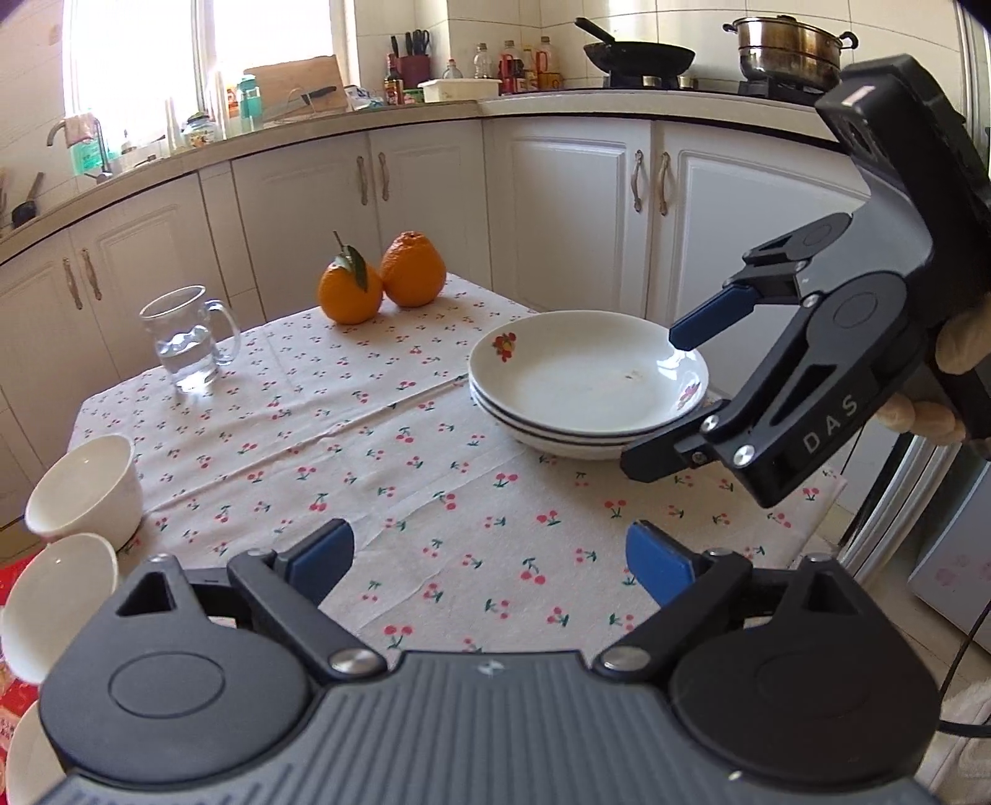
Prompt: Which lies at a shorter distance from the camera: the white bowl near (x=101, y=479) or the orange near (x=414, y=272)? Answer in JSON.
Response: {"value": "white bowl"}

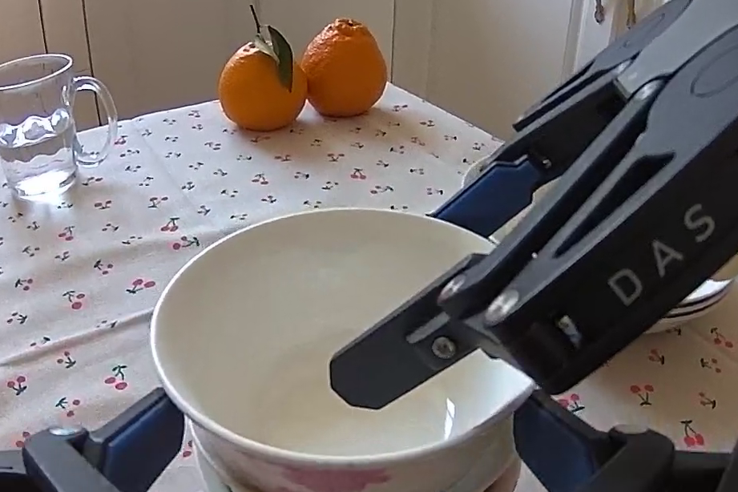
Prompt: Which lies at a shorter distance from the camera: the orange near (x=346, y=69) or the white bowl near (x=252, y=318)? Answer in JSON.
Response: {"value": "white bowl"}

